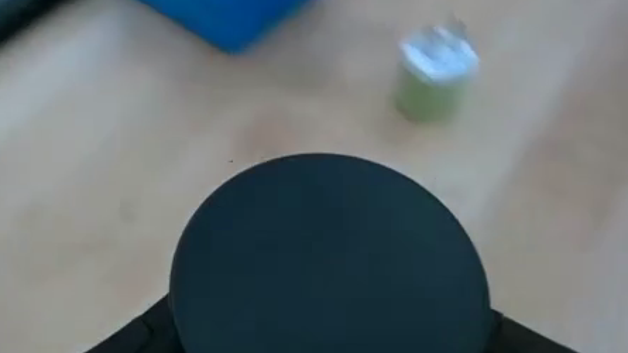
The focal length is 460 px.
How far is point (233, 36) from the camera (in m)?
0.265
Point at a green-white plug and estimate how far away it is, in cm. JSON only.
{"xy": [436, 71], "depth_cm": 21.6}
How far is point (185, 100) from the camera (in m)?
0.264
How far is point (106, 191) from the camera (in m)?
0.236
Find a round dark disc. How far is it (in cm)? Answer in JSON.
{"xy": [329, 298], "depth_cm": 6.7}
